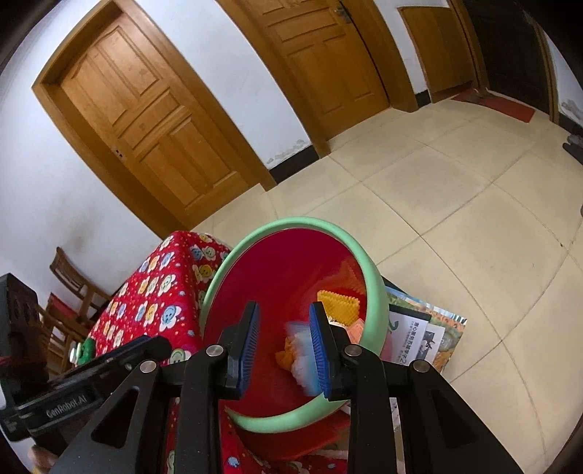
Would the spot at (198, 117) be farther from the viewpoint than the spot at (478, 214)?
yes

The spot at (327, 356) closer than the spot at (276, 182)?
yes

Distance, the spot at (327, 356) to the spot at (383, 373)?
about 23 millimetres

Let me know the depth of the spot at (275, 162).
about 1447 millimetres

Camera distance of the spot at (383, 373)?
about 64 millimetres

Find the depth of the spot at (105, 159).
about 1133 millimetres

Distance, the spot at (276, 182) to the spot at (478, 214)?
about 1265 millimetres

